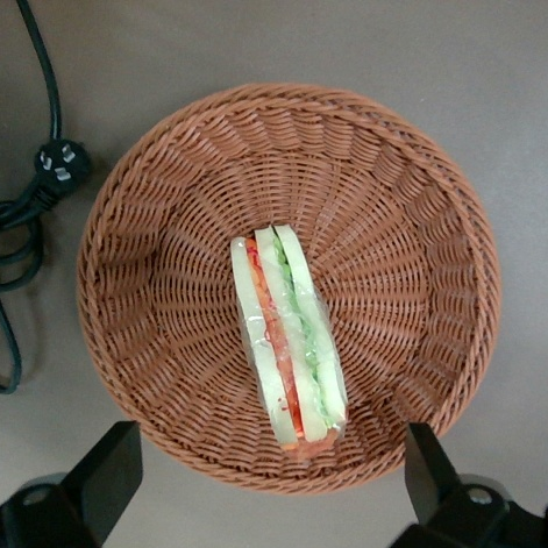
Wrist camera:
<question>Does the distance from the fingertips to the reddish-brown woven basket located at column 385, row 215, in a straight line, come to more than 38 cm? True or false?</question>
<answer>false</answer>
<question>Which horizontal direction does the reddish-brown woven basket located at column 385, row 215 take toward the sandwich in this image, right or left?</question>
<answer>left</answer>
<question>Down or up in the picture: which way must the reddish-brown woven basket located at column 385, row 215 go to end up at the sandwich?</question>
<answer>down</answer>
